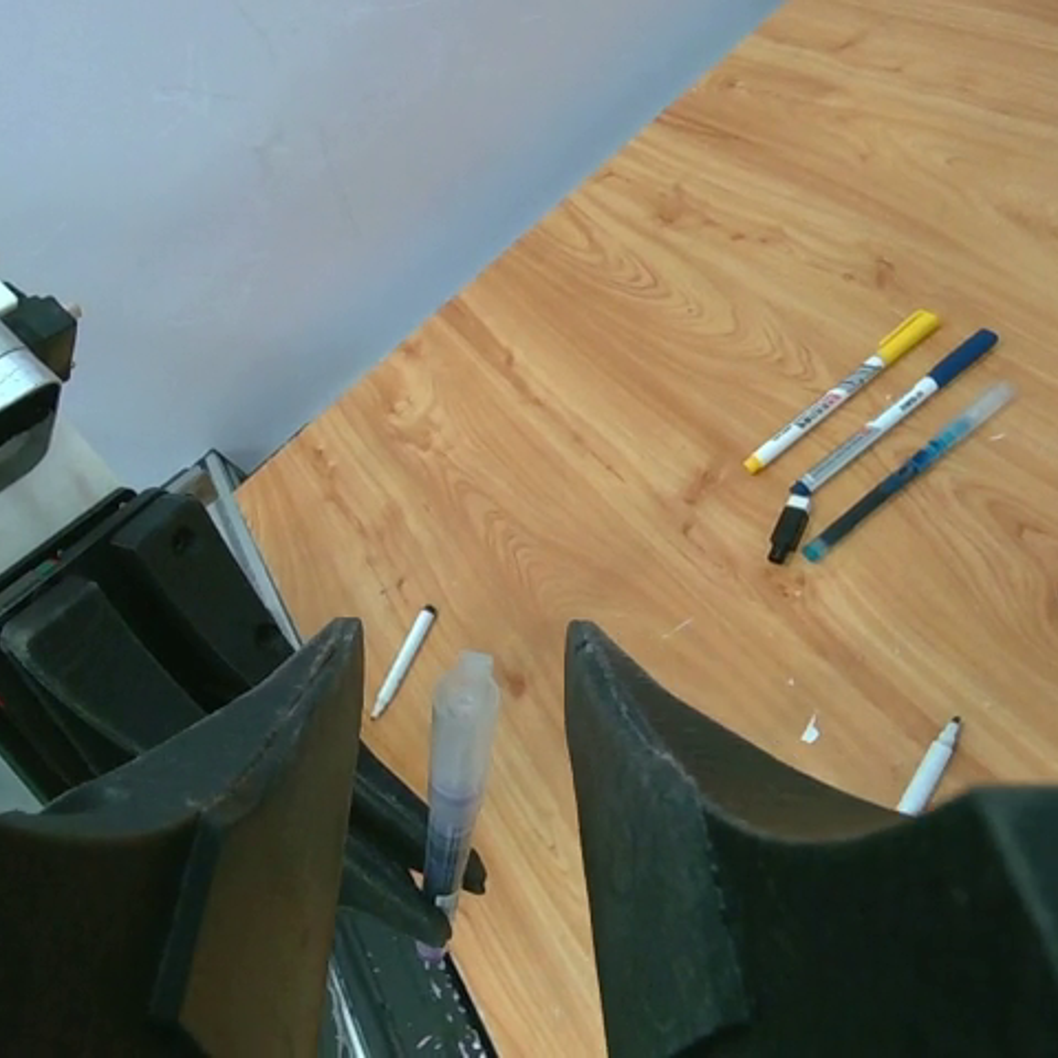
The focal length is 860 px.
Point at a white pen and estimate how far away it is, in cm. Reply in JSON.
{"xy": [428, 611], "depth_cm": 58.4}
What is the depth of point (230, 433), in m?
0.809
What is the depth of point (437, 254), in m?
0.794
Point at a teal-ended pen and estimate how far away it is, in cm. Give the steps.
Position in the image: (1001, 391)
Edge pixels: (809, 558), (1011, 384)
Size in pixels = sqrt((1011 - 809)^2 + (558 - 384)^2) = 267 px
Actual size: about 14.6 cm
Depth = focal length * actual size / size in pixels = 860 * 14.6 / 267 = 47.0 cm
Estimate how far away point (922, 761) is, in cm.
40.1
